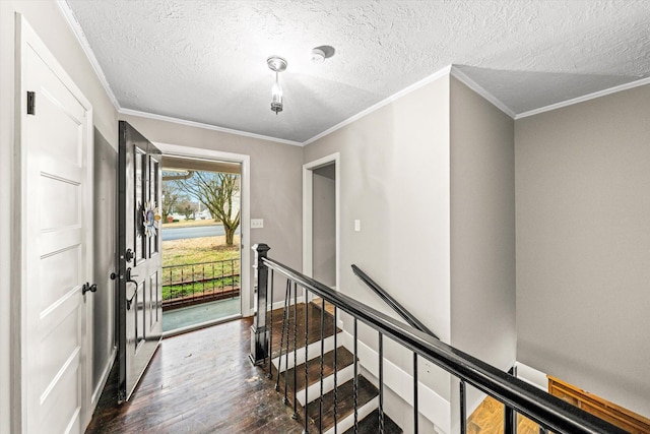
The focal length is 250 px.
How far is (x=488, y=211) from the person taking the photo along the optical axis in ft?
7.13

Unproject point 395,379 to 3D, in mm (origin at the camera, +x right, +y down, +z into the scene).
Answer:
(625, 1439, 2186)

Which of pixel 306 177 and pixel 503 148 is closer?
pixel 503 148

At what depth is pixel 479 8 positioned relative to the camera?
4.08ft

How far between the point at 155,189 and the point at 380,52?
90.8 inches

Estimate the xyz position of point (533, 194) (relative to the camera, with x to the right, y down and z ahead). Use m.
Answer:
(2.06, -0.22, 2.43)

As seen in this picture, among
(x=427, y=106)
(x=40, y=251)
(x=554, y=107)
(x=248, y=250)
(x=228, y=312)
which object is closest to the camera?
(x=40, y=251)

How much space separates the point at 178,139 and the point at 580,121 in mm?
3912

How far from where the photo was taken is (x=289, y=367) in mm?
2309

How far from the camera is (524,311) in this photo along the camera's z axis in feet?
8.19

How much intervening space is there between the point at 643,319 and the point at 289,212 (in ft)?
11.4

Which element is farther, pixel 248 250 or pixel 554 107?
pixel 248 250

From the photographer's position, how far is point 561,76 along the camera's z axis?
1834 mm

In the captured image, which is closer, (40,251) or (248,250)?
(40,251)

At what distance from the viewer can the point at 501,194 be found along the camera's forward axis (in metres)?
2.34

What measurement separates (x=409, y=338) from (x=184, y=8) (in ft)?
5.98

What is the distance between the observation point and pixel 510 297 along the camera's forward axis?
2.47 m

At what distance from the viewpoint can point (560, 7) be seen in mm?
1225

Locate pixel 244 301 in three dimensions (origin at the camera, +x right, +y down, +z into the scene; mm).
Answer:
(-1036, 1082, 3166)

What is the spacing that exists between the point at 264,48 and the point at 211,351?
2595 mm

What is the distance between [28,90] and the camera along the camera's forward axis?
3.13 feet

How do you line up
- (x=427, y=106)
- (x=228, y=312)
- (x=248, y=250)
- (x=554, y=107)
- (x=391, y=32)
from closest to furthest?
1. (x=391, y=32)
2. (x=427, y=106)
3. (x=554, y=107)
4. (x=248, y=250)
5. (x=228, y=312)

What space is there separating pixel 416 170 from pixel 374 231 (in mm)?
724
